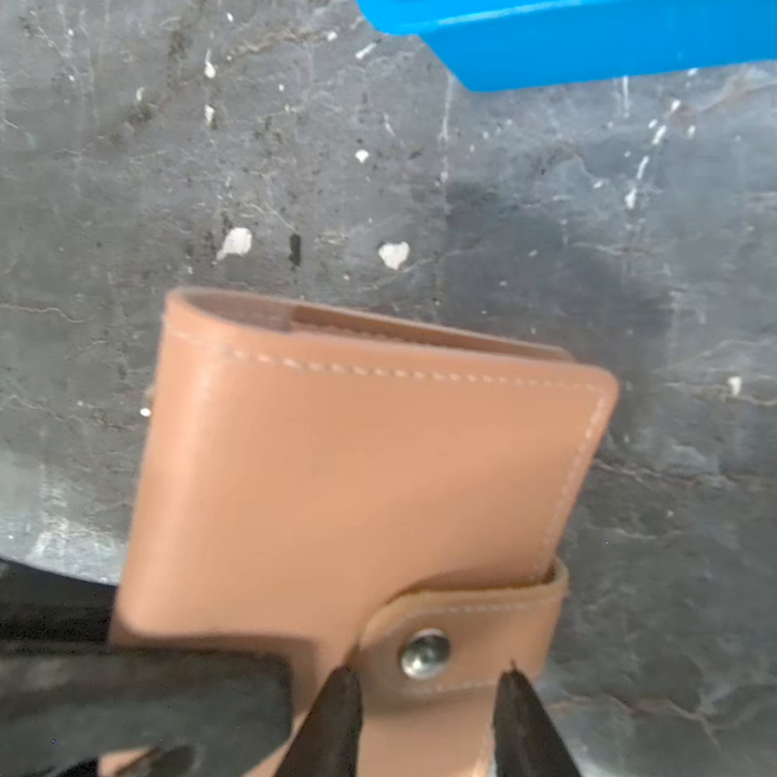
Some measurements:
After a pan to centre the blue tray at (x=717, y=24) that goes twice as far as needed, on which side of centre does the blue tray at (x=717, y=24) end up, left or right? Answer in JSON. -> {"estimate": "left"}
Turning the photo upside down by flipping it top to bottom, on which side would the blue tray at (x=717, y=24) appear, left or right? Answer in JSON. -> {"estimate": "right"}
